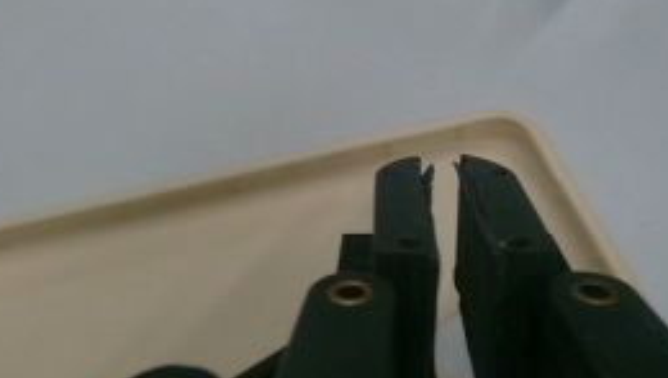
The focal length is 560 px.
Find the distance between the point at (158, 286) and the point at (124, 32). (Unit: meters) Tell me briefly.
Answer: The point at (124, 32) lies at a distance from the point at (158, 286) of about 0.104 m.
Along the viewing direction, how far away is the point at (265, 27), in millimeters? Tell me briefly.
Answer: Measured from the camera, the point at (265, 27) is 200 mm away.
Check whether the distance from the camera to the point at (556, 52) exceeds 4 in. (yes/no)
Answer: yes
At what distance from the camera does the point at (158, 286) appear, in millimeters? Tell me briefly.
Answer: Along the camera's viewing axis, the point at (158, 286) is 144 mm out.
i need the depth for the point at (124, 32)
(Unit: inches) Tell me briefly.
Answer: Looking through the camera, the point at (124, 32) is about 8.0 in away.
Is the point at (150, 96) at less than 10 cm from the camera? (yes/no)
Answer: no
